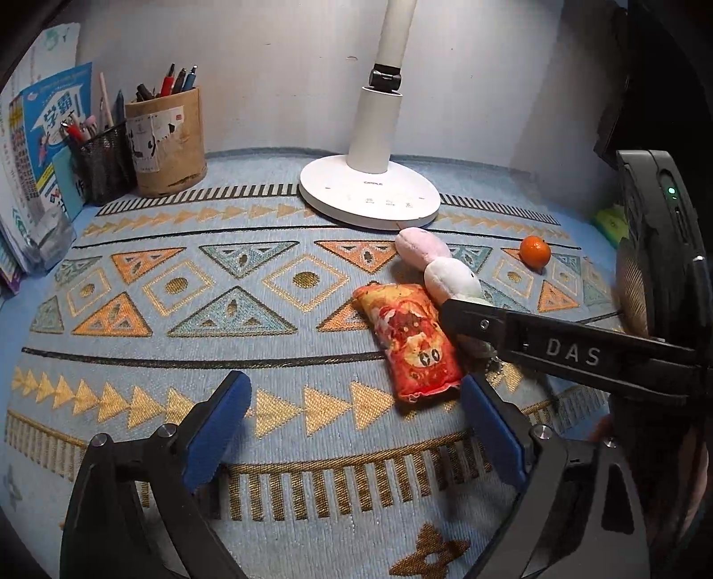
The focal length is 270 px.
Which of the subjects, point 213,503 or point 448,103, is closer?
point 213,503

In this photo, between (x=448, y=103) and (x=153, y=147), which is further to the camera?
(x=448, y=103)

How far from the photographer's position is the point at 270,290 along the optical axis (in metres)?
0.186

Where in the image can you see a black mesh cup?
(105, 165)

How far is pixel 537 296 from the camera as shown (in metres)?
0.230

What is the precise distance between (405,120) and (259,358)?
1.168 ft

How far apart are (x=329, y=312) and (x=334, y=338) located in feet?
0.066

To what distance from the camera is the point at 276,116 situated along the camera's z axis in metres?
0.293

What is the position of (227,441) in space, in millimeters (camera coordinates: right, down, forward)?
(-50, 57, 89)

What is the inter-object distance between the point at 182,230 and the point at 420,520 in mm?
286

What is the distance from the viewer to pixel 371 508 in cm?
10.5

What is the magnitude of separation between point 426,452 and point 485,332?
72 mm

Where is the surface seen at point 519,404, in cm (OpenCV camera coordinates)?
(11.4, 7.3, 15.2)

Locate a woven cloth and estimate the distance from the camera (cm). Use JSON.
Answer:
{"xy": [187, 312], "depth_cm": 16.2}

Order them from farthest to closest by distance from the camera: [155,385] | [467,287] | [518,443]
[467,287], [155,385], [518,443]

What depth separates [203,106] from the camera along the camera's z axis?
253 mm

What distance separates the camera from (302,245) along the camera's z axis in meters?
0.223

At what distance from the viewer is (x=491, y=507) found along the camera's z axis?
0.346 feet

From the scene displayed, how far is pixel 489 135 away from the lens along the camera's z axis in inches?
13.58
